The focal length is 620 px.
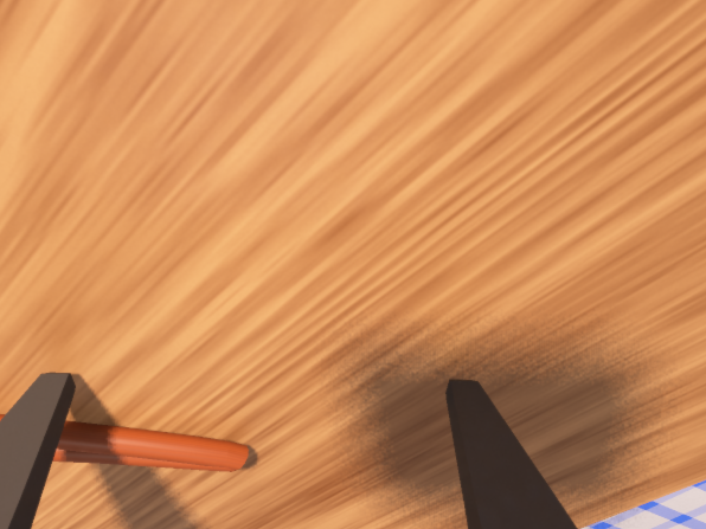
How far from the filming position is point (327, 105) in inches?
3.73

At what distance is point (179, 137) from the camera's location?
96 mm

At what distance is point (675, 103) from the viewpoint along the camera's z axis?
0.10m

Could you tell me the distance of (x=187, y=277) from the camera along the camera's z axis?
0.12 m

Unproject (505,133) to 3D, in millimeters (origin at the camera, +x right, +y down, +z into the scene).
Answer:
(24, -21, 101)

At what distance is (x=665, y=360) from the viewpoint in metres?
0.14

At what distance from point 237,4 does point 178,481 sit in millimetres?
131

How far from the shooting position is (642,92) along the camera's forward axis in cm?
9.8

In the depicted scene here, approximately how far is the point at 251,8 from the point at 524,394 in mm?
107

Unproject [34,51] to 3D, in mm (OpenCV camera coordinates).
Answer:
(-46, -31, 85)

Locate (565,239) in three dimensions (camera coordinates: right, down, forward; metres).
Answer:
(0.039, -0.005, 0.117)

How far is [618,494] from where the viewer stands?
0.18 m

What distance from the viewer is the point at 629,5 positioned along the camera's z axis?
8.8cm

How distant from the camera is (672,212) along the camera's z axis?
11.4 centimetres
